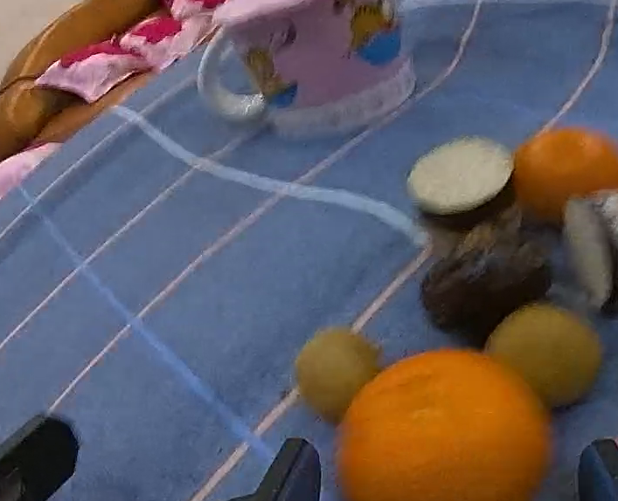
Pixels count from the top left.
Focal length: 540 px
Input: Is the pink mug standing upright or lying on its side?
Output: The pink mug is standing upright.
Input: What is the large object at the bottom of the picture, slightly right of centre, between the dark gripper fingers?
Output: It is an orange.
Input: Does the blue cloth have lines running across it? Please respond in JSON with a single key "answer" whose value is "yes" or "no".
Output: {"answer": "yes"}
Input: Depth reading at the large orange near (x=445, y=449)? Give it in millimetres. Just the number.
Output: 93
